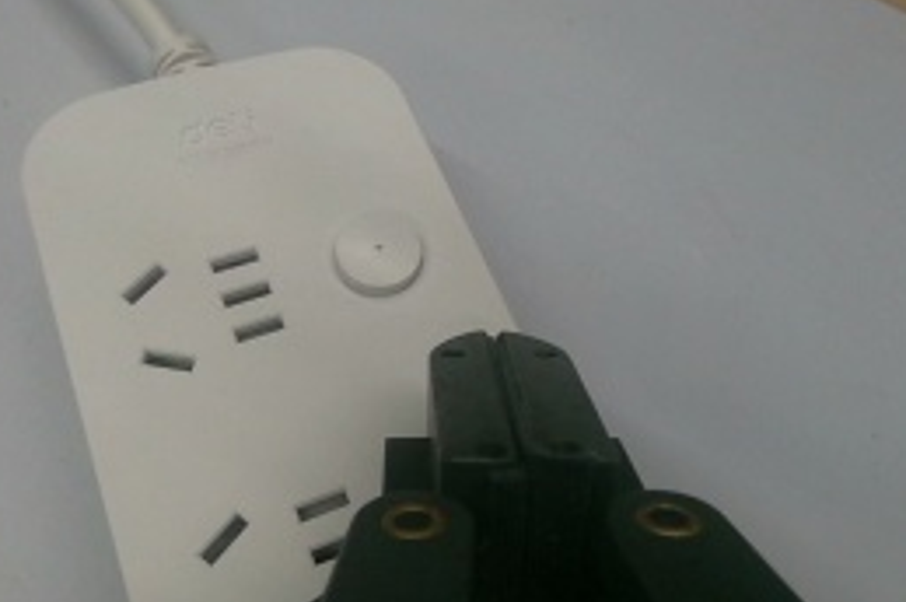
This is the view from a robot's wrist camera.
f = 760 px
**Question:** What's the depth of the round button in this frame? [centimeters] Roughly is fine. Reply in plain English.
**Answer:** The camera sees the round button at a depth of 12 cm.

